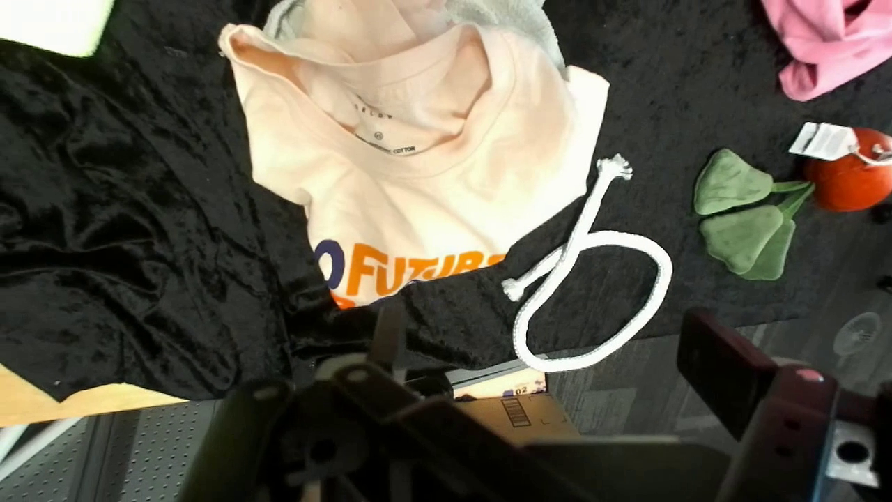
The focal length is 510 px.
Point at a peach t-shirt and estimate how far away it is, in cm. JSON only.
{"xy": [418, 188], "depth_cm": 32.4}
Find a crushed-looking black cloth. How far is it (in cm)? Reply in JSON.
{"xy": [153, 195], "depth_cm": 38.6}
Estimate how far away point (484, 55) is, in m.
0.283
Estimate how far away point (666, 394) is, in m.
2.165
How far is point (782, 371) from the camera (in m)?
0.119
